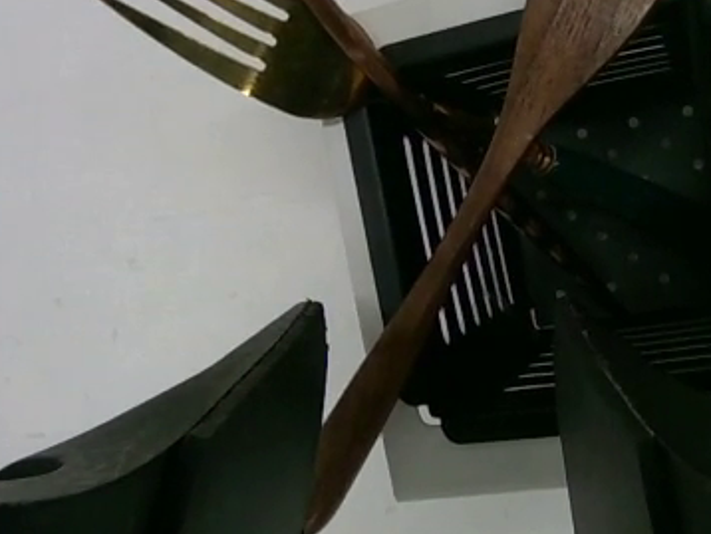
Q: Which is farther from the spot the photo was taken from, the spot at pixel [572, 90] or the spot at pixel [74, 451]? Reply in plain English.
A: It would be the spot at pixel [572, 90].
Q: Between the spot at pixel [28, 378] and the spot at pixel [294, 151], which is at greater depth? Reply in plain English.
A: Farther: the spot at pixel [28, 378]
Q: How far are the spot at pixel [318, 60] and the spot at pixel [74, 451] from each other in inches? A rough figure will do. Reply in plain English.
A: roughly 4 inches
Q: I want to know how far the spot at pixel [318, 60] is from the camera. Use inches. A rough figure will do. Reply in plain English.
A: 6 inches from the camera.
Q: What's the distance from my viewpoint to the spot at pixel [400, 453] in inches? A rough figure will do. Reply in plain English.
A: 7 inches, roughly.
Q: Between the spot at pixel [294, 151] and the spot at pixel [400, 453], how far is it in inches? A rough figure will do. Reply in plain English.
A: They're about 7 inches apart.
